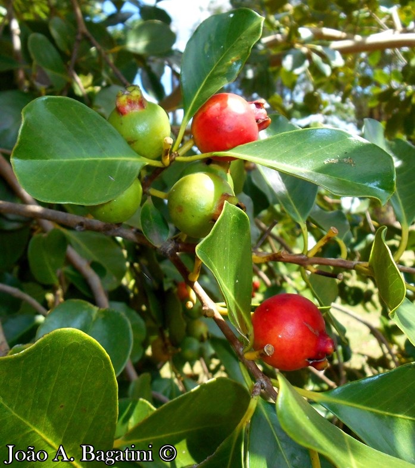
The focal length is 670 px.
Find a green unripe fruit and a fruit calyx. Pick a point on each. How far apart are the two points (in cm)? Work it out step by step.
Green unripe fruit: at (140, 122), depth: about 24.6 cm
Fruit calyx: at (130, 100), depth: about 24.6 cm
Gap across the image: about 0.9 cm
Depth gap = 24.6 - 24.6 = 0.0 cm
Distance = sqrt(gap across the image^2 + depth gap^2) = sqrt(0.9^2 + 0.0^2) = 0.9 cm
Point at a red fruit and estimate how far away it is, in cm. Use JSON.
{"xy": [292, 332], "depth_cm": 22.2}
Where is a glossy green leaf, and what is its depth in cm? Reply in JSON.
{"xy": [325, 160], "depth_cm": 23.7}
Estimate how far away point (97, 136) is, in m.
0.23
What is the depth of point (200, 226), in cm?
24.0
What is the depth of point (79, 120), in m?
0.23
